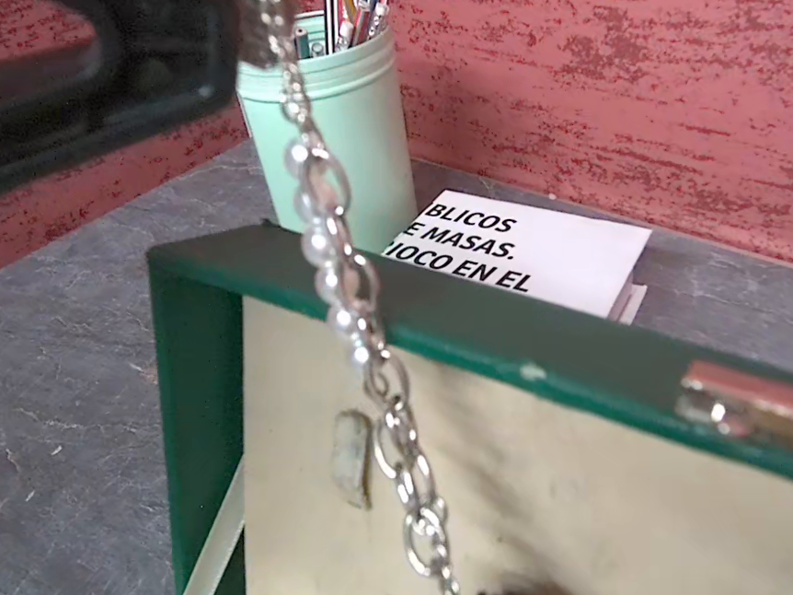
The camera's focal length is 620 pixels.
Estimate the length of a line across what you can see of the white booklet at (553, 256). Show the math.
True size ≈ 15.2 cm
Opposite edges: (412, 223), (631, 274)
Apparent size = √((631 - 412)² + (274 - 223)²) = 225 px
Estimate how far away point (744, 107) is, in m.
0.42
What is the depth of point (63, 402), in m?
0.39
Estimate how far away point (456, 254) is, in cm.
39.6
